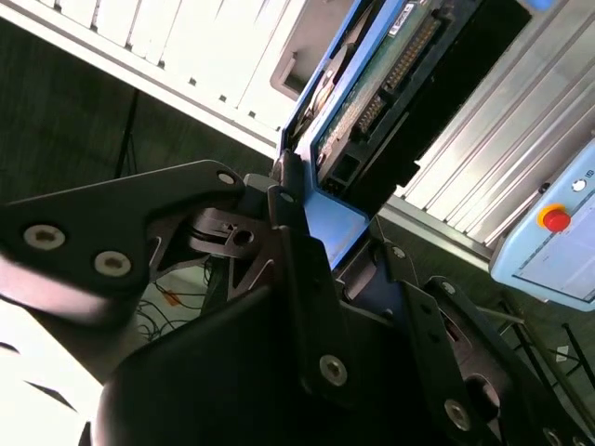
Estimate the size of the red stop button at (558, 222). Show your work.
Physical size ≈ 3.1 cm
Endpoints: (548, 212), (565, 229)
Apparent size = sqrt((565 - 548)^2 + (229 - 212)^2) = 24 px
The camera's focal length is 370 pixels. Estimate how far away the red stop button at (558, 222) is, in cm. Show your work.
Distance = focal length * physical size / apparent size = 370 * 3.1 / 24 = 47.8 cm
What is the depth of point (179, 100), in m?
0.452
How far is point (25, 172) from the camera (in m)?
1.424
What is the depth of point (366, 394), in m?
0.071
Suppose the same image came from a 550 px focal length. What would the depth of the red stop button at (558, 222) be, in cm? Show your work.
Distance = focal length * physical size / apparent size = 550 * 3.1 / 24 = 71.0 cm
